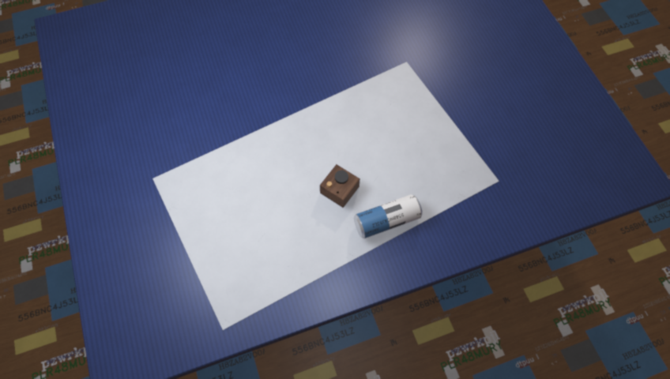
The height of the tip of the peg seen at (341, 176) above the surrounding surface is 0.8 cm.
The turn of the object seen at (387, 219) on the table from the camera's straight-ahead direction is 69 deg.
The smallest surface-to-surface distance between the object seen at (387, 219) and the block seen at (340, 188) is 3.6 cm.
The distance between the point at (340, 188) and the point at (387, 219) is 12.0 cm.
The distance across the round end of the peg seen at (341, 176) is 2.9 cm.
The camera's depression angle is 64 deg.
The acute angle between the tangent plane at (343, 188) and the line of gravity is 88 deg.
